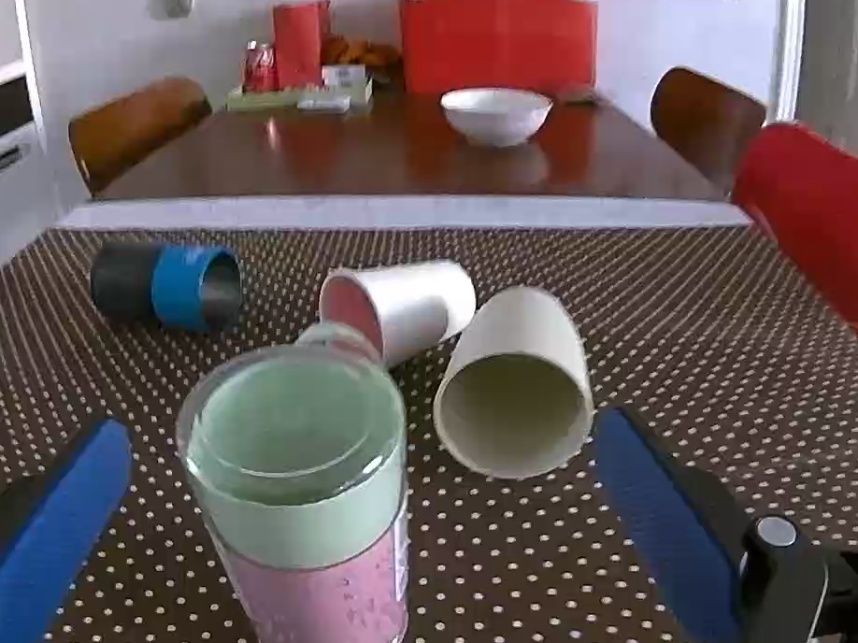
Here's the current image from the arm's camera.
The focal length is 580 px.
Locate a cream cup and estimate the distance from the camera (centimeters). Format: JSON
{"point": [513, 393], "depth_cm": 33}
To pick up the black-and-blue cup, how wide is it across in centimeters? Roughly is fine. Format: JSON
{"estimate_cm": 7}
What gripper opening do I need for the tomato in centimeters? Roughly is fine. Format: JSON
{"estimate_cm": null}
